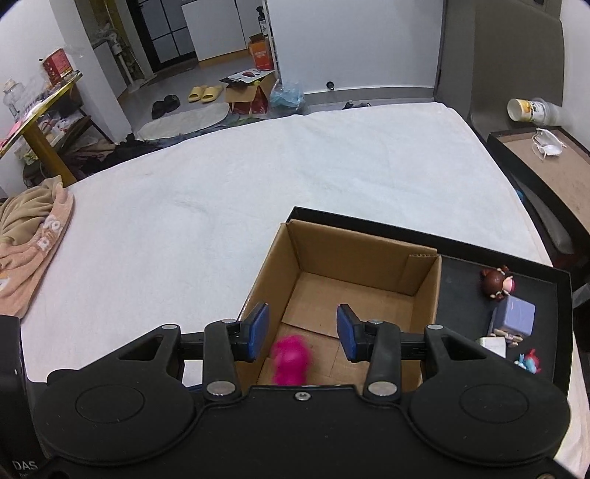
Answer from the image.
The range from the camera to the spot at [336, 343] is 28.4 cm.
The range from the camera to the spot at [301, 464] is 3.6 cm.
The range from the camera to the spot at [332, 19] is 103.3 cm.
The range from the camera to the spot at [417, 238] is 32.7 cm.
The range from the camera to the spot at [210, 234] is 41.0 cm.
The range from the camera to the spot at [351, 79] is 134.4 cm.
